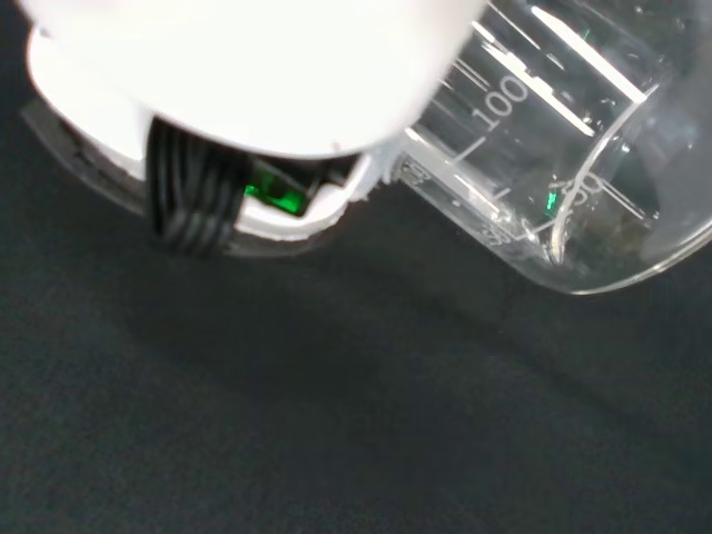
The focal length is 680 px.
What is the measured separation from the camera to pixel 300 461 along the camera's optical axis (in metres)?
0.24

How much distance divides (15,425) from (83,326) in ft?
0.12

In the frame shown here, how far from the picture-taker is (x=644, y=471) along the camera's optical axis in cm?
27.3

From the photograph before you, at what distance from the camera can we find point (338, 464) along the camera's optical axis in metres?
0.24

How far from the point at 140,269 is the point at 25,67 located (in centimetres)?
7.9

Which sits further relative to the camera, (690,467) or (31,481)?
(690,467)

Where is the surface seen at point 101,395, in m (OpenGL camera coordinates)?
(-0.085, -0.042, -0.226)

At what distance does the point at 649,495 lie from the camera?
0.27 meters

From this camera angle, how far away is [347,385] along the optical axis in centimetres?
24.7

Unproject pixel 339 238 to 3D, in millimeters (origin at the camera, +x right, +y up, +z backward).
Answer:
(-7, 11, -253)

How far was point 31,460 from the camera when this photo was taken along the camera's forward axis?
218 mm

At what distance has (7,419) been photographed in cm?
21.8

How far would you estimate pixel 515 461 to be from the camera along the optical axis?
10.23 inches

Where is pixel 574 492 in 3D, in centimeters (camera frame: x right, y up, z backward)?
(8.3, -8.7, -26.4)

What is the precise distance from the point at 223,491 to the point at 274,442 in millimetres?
23

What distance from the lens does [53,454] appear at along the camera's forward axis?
22.0 centimetres

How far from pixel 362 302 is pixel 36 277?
0.11m

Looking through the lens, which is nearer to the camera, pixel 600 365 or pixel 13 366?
pixel 13 366

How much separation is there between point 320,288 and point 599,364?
0.383 feet

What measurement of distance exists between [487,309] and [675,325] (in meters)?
0.08
